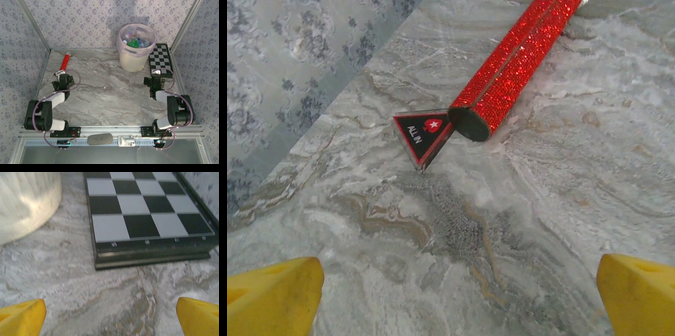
Q: Relative to my gripper, is the glittery red tube near x=518, y=63 on the left or the right?
A: right
Q: Which way and how far, horizontally and vertically, to line the fingers up with the small black triangular tag near x=423, y=134?
A: left by 2.8 centimetres, up by 0.0 centimetres
Q: Give the up/down error between the gripper's forward axis and the glittery red tube near x=518, y=63, measured in the wrist camera view.
A: up by 5.4 centimetres
Q: How far does the hand need to go straight ahead to be even with the glittery red tube near x=518, y=63?
A: about 15.8 centimetres
